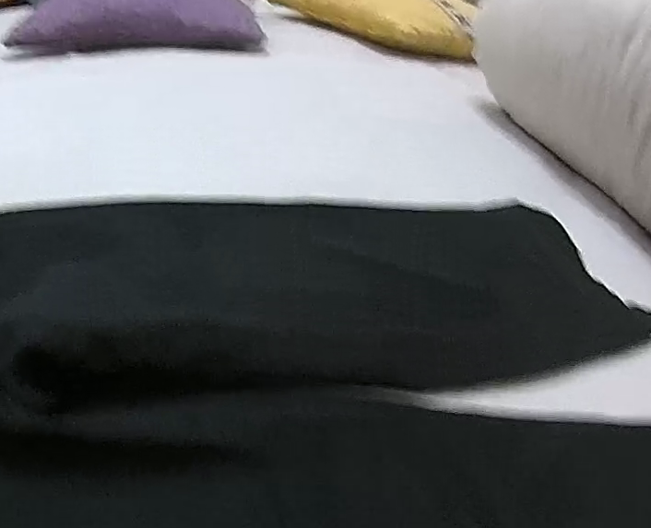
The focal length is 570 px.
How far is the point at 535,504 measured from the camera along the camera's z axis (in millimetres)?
285

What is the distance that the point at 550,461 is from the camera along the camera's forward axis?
31.2cm

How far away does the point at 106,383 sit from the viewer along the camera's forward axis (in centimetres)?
27.9

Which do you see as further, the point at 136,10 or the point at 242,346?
the point at 136,10

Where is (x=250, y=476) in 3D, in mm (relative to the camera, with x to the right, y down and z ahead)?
(-34, 101, 256)

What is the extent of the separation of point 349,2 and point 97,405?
1.16 metres

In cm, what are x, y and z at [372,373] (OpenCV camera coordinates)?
(2.8, 6.2, 32.8)

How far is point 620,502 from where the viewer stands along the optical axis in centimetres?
30.0

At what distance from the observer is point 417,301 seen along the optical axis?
39.2 cm

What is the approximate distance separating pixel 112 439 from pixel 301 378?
0.11 meters

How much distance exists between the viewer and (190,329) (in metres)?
0.30

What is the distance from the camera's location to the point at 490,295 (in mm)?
425

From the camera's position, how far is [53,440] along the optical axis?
244 millimetres

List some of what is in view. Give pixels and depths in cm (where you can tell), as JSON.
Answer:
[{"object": "purple cushion", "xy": [139, 13], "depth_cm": 94.4}, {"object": "white-sheeted bed", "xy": [162, 146]}]

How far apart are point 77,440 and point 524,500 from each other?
24.4 cm
